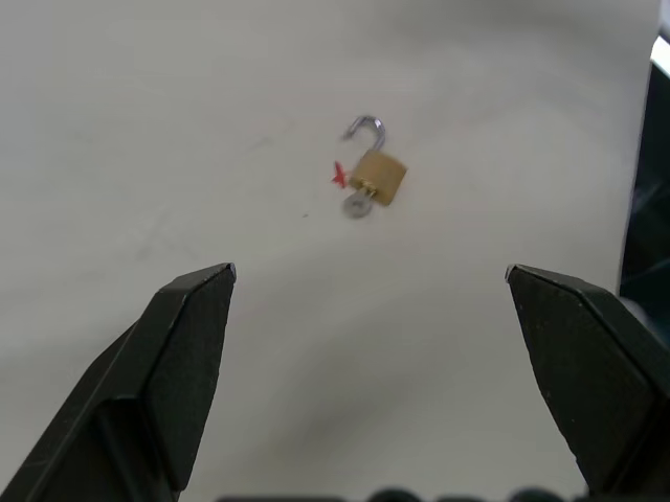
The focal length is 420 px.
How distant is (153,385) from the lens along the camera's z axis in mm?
61

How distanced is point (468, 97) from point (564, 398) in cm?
23.0

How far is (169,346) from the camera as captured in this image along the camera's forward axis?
65mm

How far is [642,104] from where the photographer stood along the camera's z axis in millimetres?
331

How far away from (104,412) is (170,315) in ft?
0.059

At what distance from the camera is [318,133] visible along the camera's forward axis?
0.215m

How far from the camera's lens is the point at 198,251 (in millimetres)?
167

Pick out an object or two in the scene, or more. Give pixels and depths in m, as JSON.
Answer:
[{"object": "padlock", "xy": [377, 175], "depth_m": 0.209}]

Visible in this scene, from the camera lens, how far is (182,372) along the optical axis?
0.069 m

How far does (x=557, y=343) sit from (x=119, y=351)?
79 millimetres

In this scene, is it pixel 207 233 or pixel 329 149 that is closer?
pixel 207 233

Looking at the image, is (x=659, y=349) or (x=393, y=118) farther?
(x=393, y=118)

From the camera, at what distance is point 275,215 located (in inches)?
7.30

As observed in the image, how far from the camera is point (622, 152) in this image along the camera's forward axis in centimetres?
29.3

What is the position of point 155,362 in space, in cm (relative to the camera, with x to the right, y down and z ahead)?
(-2.7, 1.7, 6.2)

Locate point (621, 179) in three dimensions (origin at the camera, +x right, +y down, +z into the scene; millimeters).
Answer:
(194, -51, 277)

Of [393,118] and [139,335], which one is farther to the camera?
[393,118]

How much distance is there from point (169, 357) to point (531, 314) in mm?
76
